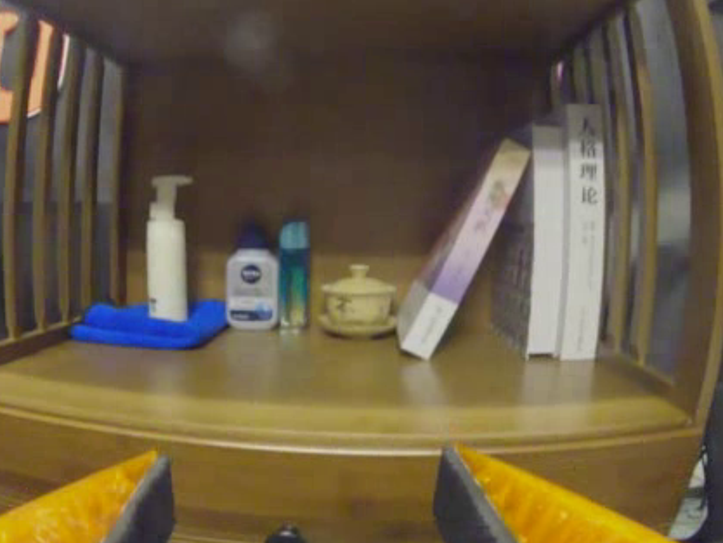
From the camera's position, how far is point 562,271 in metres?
0.494

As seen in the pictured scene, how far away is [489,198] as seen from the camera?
19.57 inches

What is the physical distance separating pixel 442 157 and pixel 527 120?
0.121 meters

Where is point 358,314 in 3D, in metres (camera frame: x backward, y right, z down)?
(-0.589, -0.003, 0.053)

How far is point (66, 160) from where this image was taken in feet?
1.641

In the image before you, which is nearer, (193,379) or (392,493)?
(392,493)

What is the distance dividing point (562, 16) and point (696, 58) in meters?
0.200

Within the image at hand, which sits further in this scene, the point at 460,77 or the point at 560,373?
the point at 460,77

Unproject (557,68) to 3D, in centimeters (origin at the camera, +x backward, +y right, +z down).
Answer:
(-59.1, 23.9, -26.8)

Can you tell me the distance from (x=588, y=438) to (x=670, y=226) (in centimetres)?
82.0

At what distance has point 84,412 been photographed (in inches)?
12.98

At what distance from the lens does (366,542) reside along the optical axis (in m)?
0.316

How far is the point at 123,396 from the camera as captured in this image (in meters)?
0.371

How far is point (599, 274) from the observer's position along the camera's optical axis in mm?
482

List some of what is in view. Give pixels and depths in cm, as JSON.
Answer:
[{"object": "small round lidded ceramic cup", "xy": [359, 299], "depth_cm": 58.6}, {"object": "shallow drawer", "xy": [214, 505], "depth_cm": 31.8}, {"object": "slim white pump bottle", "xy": [165, 250], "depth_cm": 58.3}, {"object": "folded blue cloth", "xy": [149, 325], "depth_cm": 52.7}, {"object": "flat wooden worktop", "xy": [318, 377], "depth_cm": 45.2}, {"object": "thin book leaning", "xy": [465, 247], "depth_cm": 50.4}]

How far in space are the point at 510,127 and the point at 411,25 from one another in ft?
0.668

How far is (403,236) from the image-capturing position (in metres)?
0.659

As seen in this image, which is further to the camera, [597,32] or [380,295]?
[380,295]
